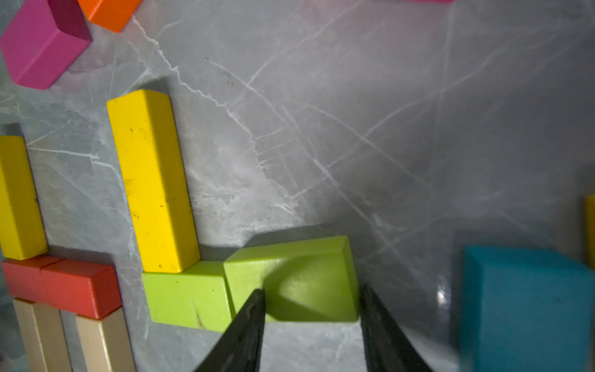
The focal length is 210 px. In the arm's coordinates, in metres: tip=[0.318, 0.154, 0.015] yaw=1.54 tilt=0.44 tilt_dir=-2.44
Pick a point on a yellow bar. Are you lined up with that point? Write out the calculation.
Yellow bar: pixel (154, 183)
Spot straight below the gripper: (305, 301)
Gap right in the image ~ -0.077 m
Gap up in the image ~ 0.048 m
Image right, in the arm's axes = (cos(yaw), sin(yaw)) = (cos(1.54), sin(1.54)) = (0.031, 1.000)
Image up, in the arm's axes = (-sin(yaw), cos(yaw)) = (-1.000, 0.031)
Move = gap right * image right + gap up * image up = -0.077 * (0.031, 1.000) + 0.048 * (-1.000, 0.031) = (-0.050, -0.076) m
Goal = tip + move = (0.318, 0.154) + (-0.050, -0.076) = (0.268, 0.078) m
Distance to move = sqrt((-0.050)**2 + (-0.076)**2) = 0.091 m
Lined up (within 0.02 m)? 0.091 >= 0.02, so no
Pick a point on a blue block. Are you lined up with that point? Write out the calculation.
Blue block: pixel (521, 306)
Spot straight below the gripper: (305, 301)
Gap right in the image ~ 0.071 m
Gap up in the image ~ 0.019 m (measured in the arm's xy plane; from this camera angle, the point appears below the landing spot)
Image right, in the arm's axes = (cos(yaw), sin(yaw)) = (cos(1.54), sin(1.54)) = (0.031, 1.000)
Image up, in the arm's axes = (-sin(yaw), cos(yaw)) = (-1.000, 0.031)
Move = gap right * image right + gap up * image up = 0.071 * (0.031, 1.000) + 0.019 * (-1.000, 0.031) = (-0.017, 0.072) m
Goal = tip + move = (0.318, 0.154) + (-0.017, 0.072) = (0.301, 0.226) m
Distance to move = sqrt((-0.017)**2 + 0.072**2) = 0.074 m
Lined up (within 0.02 m)? 0.074 >= 0.02, so no
